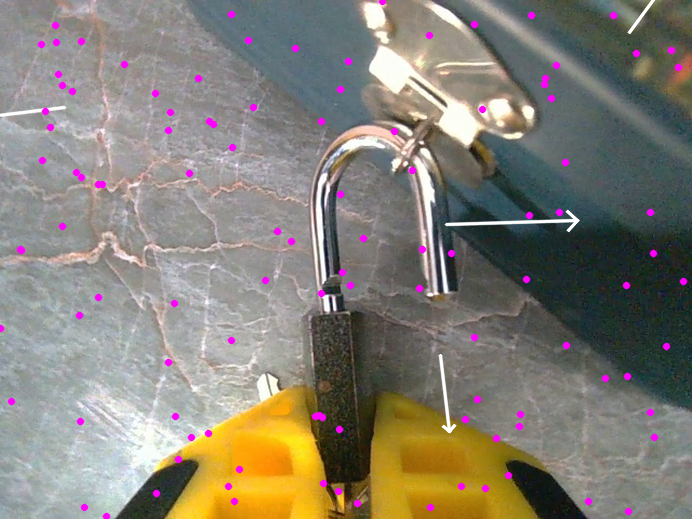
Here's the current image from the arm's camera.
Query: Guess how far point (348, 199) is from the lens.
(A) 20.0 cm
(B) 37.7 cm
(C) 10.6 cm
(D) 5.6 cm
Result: C
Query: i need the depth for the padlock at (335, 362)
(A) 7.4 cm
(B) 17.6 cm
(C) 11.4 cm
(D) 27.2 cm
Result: A
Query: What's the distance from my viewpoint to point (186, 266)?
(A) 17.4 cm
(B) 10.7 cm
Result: B
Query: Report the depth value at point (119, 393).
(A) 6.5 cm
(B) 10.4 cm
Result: B
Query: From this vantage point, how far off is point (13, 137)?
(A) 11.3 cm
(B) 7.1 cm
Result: A
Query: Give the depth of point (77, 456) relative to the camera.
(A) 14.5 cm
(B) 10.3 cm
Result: B
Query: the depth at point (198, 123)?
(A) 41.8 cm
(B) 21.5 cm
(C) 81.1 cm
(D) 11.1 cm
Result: D
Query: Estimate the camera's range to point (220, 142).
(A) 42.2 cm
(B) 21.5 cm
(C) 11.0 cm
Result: C
